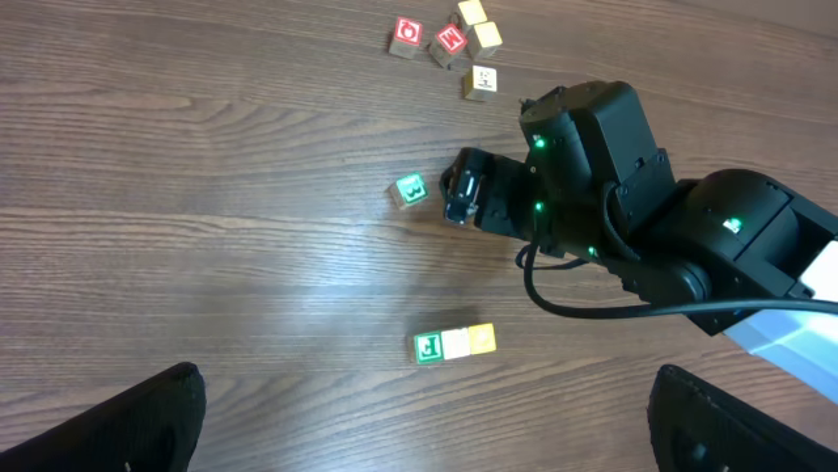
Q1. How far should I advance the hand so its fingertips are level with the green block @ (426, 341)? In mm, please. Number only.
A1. 279

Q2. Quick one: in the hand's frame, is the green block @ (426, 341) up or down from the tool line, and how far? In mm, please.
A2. 220 down

